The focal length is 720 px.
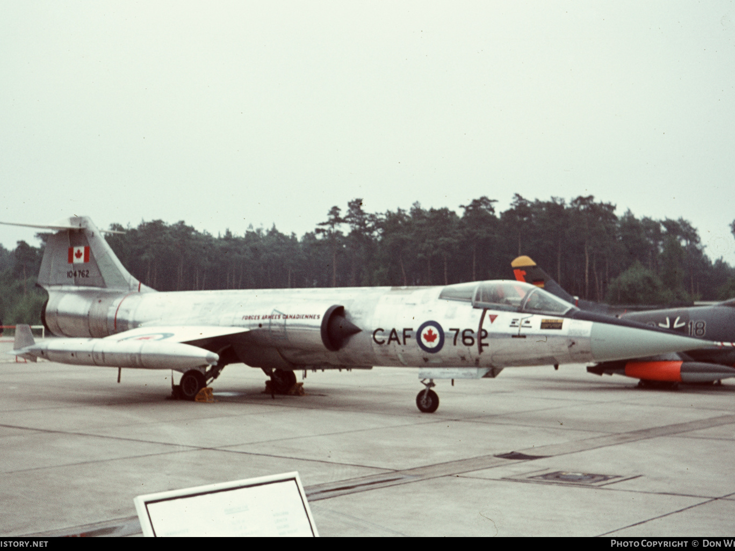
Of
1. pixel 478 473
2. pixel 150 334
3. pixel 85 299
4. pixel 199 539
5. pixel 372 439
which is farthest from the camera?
pixel 85 299

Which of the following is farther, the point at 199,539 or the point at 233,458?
the point at 233,458

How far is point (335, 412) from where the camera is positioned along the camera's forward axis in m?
11.3

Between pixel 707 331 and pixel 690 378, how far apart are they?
150 cm

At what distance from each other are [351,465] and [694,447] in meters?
4.09

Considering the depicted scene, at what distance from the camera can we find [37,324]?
90.4ft

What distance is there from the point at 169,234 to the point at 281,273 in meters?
3.02

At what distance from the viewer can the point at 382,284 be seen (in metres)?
16.9

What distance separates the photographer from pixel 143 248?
1838cm

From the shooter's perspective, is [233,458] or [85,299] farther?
[85,299]

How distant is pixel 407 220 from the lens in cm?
1878

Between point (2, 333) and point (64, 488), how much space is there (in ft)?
79.7

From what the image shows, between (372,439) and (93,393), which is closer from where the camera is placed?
(372,439)

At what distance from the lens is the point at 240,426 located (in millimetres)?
9594

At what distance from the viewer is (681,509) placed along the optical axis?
16.8 feet

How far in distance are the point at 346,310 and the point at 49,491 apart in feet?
21.9

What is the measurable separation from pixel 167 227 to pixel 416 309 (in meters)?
8.57

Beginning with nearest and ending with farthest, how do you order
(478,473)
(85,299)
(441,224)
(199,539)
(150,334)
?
(199,539)
(478,473)
(150,334)
(85,299)
(441,224)

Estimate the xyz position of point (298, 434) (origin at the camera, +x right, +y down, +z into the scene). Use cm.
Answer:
(-85, 196, 889)

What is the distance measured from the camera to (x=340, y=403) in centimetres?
1264

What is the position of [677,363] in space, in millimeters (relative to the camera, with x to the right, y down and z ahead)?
(6646, 1881, 15349)

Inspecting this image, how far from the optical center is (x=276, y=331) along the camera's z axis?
40.2ft

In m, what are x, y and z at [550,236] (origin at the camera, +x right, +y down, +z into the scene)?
(7.64, -1.65, 29.99)
